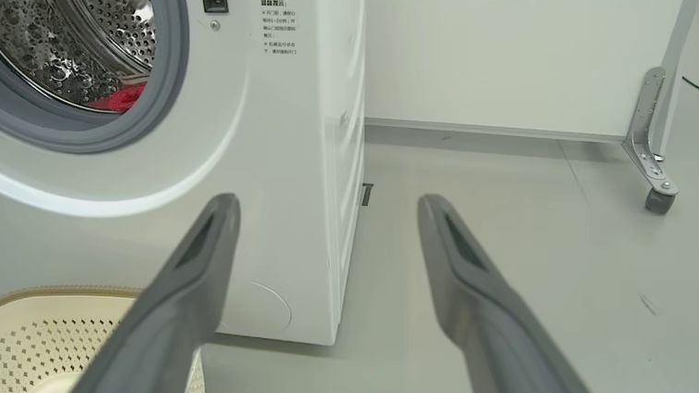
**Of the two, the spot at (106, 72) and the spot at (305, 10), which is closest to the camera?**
spot at (305, 10)

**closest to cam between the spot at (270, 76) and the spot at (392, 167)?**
spot at (270, 76)

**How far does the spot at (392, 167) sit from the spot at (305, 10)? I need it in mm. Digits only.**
684

